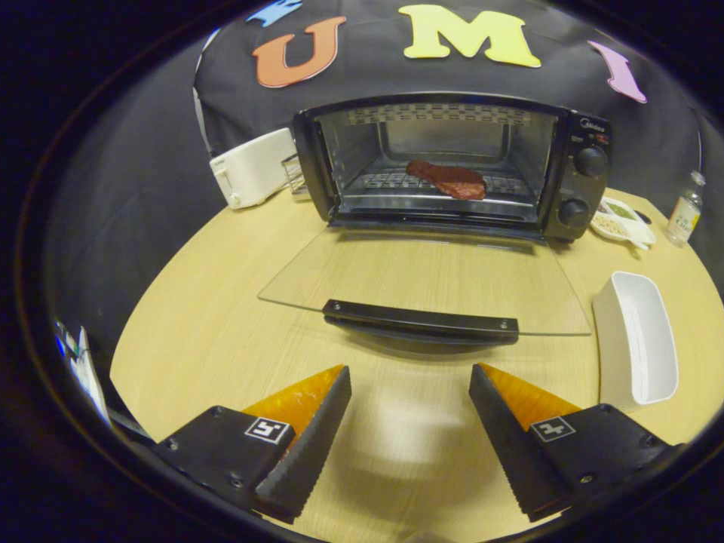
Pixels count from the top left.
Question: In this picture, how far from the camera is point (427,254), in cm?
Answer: 27 cm.

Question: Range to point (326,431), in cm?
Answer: 9 cm.

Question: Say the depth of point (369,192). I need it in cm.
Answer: 32 cm.

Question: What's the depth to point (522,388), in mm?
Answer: 89 mm.

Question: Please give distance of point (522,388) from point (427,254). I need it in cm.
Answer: 20 cm.

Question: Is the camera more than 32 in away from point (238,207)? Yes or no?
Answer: No.

